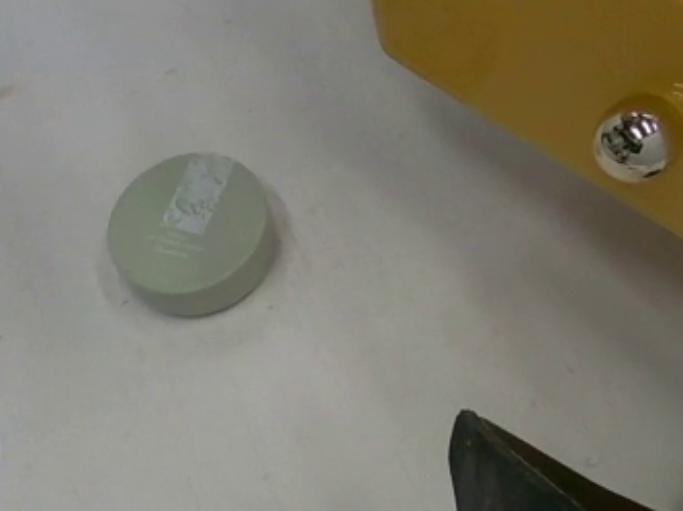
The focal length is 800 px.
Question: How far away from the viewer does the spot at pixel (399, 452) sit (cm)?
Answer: about 32.8 centimetres

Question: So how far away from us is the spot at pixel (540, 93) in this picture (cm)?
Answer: about 25.8 centimetres

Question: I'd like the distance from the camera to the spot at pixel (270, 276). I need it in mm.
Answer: about 378 millimetres

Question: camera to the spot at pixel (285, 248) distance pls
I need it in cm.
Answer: about 38.5 centimetres

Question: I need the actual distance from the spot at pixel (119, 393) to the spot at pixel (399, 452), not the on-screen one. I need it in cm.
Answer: about 13.0 centimetres

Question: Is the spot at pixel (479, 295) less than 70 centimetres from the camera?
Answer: yep

